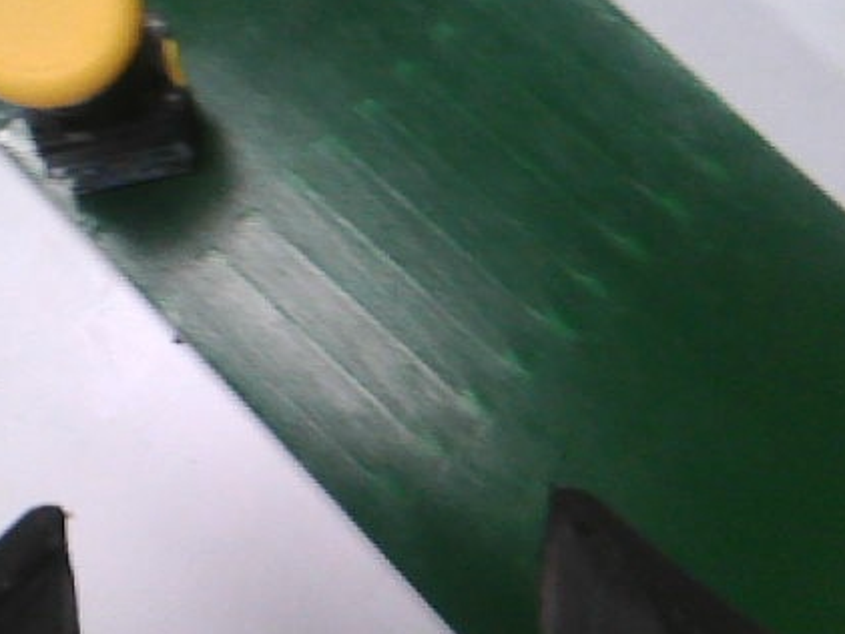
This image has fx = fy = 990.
<question>Would shoving the yellow mushroom-cap push button at (x=49, y=27) leftward bring it closer to the middle of the picture?</question>
<answer>no</answer>
<question>To extend this photo's scene beyond the gripper, continuing away from the yellow mushroom-cap push button at (x=49, y=27), should I add canvas on the left or right edge?</question>
<answer>right</answer>
